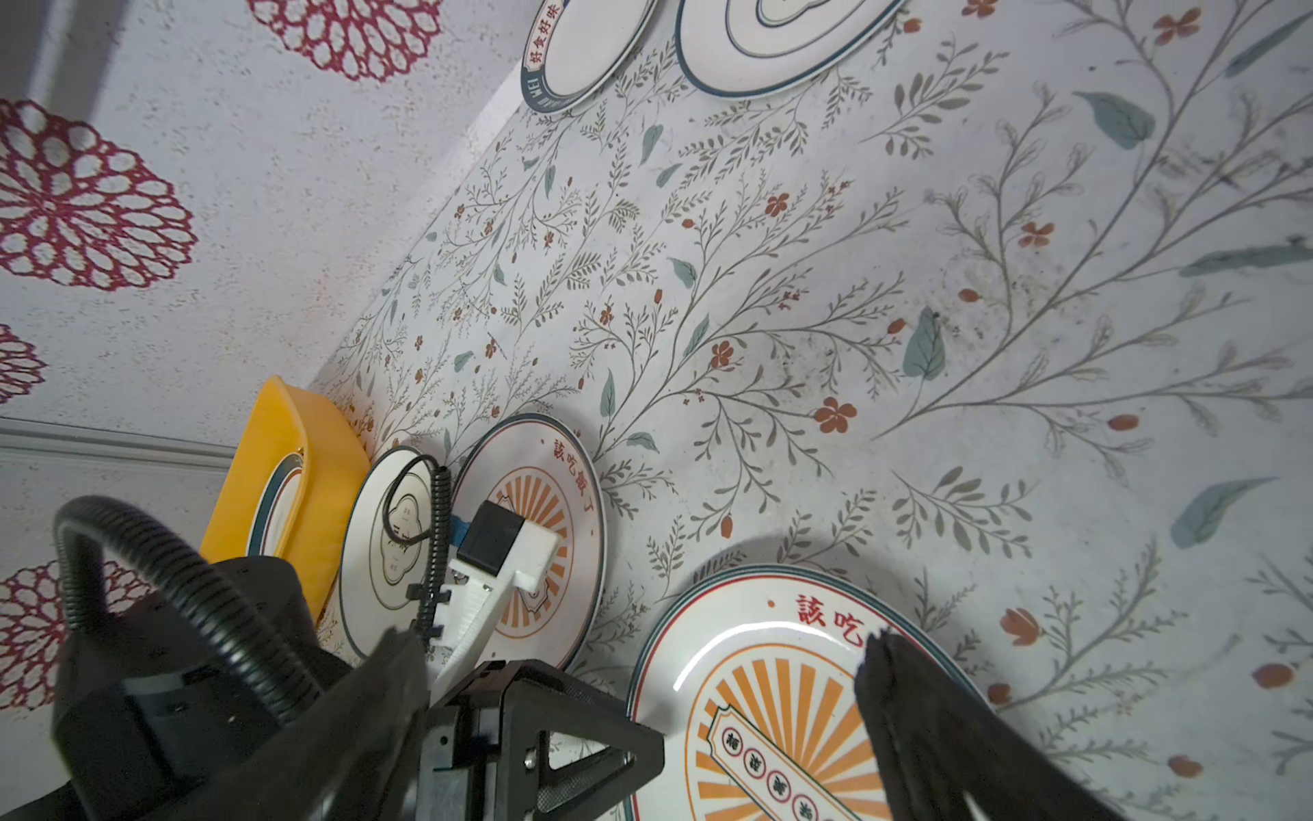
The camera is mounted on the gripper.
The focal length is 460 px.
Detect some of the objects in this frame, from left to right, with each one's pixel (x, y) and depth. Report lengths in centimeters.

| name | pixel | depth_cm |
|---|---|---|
| round plate | [277, 505] | 58.9 |
| yellow plastic bin | [295, 477] | 58.4 |
| round plate | [377, 572] | 45.4 |
| round plate | [572, 47] | 44.5 |
| round plate | [734, 48] | 31.6 |
| round plate | [747, 680] | 22.5 |

